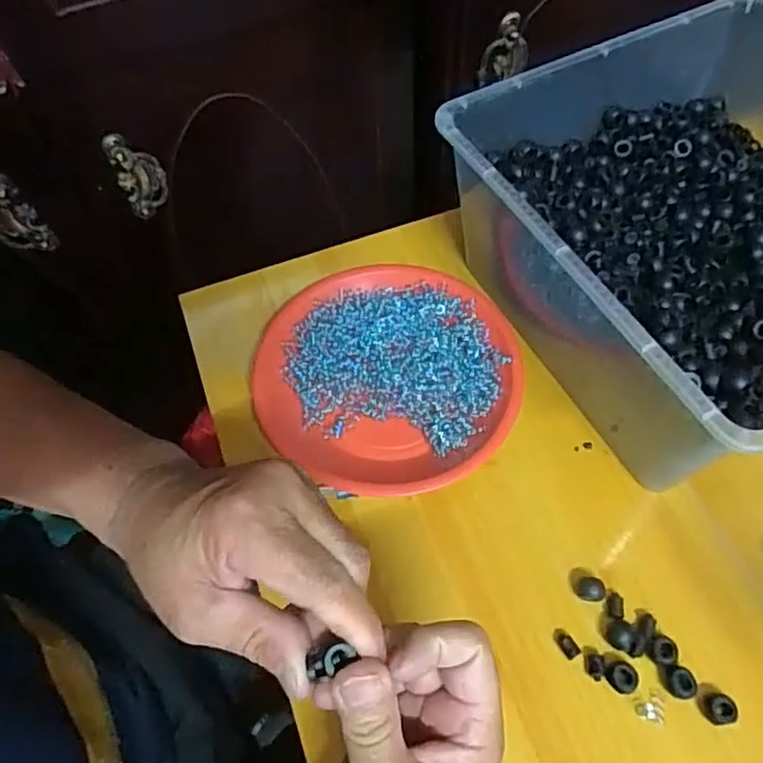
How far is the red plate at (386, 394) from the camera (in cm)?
46.5
